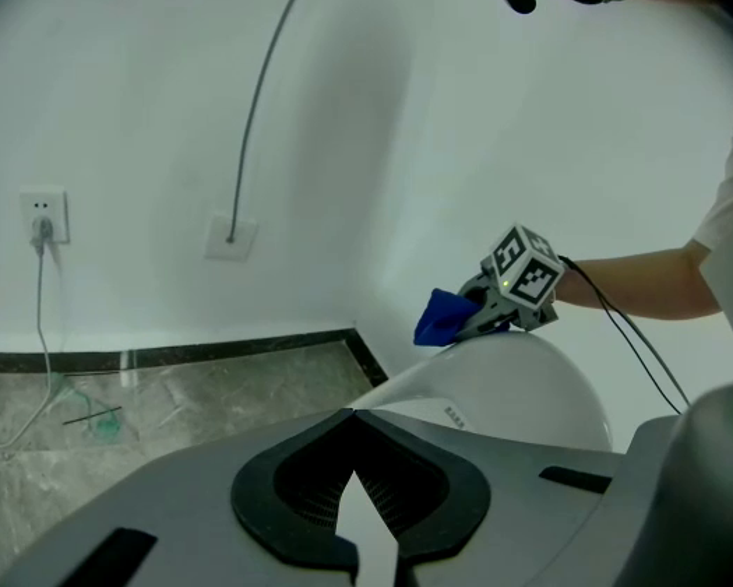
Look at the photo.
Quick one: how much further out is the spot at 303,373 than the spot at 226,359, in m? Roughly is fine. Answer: 0.14m.
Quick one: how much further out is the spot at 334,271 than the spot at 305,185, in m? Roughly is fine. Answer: 0.23m.
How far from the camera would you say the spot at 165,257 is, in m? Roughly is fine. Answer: 0.29m.
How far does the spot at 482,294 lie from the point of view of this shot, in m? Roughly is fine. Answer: 0.32m.
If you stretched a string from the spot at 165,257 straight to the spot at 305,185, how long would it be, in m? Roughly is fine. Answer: 0.30m.
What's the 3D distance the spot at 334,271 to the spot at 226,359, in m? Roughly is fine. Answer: 0.43m.
